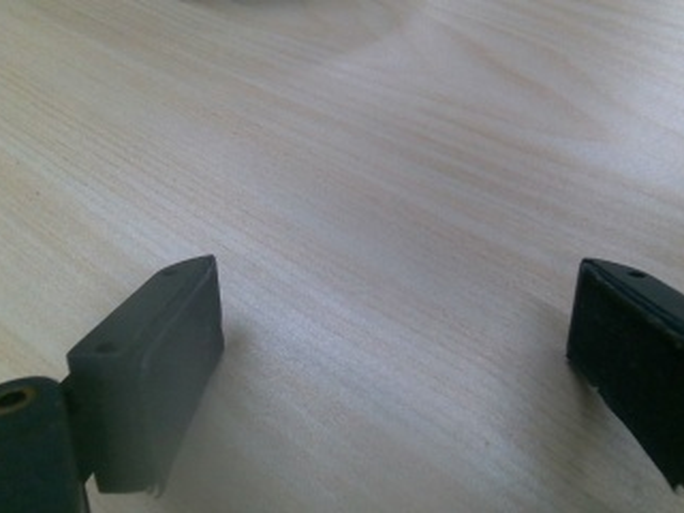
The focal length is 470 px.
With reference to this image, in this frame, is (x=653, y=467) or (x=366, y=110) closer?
(x=653, y=467)

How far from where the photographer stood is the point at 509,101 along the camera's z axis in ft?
0.459

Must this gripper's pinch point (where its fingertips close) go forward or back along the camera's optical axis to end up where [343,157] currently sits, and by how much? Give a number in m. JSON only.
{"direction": "forward", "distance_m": 0.019}

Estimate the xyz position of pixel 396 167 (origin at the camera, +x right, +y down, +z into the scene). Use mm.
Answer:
(15, -25, 129)

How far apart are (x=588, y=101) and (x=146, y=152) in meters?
0.133

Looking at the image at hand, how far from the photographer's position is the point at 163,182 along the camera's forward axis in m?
0.130

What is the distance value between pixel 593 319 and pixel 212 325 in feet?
0.231

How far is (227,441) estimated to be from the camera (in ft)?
0.320

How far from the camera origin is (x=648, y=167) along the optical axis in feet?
0.413

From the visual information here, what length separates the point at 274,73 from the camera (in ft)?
0.488

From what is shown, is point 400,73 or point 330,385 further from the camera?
point 400,73

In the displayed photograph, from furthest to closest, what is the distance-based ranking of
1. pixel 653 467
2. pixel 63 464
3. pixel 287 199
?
pixel 287 199 > pixel 653 467 > pixel 63 464

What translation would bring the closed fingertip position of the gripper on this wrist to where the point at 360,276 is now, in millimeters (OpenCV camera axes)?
(-8, -1, 2)

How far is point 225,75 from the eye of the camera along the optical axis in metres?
0.149

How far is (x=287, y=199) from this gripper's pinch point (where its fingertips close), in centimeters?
3.7

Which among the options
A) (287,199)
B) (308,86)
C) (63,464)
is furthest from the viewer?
(308,86)

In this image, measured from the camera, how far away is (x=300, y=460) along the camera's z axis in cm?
9.5

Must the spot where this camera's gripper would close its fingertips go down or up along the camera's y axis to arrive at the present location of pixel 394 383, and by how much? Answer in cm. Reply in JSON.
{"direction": "down", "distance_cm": 2.1}

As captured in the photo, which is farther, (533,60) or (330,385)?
(533,60)

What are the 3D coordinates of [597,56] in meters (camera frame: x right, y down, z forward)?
(0.083, -0.065, 0.148)

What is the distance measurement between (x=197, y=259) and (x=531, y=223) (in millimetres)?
83

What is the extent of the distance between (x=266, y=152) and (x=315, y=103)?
0.023 m

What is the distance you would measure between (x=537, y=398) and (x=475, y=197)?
5.3 centimetres

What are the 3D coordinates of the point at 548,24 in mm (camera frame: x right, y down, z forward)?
(71, -80, 156)

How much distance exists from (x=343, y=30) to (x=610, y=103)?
89 mm

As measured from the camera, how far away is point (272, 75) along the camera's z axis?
148 mm

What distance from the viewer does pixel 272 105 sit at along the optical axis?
0.142 metres
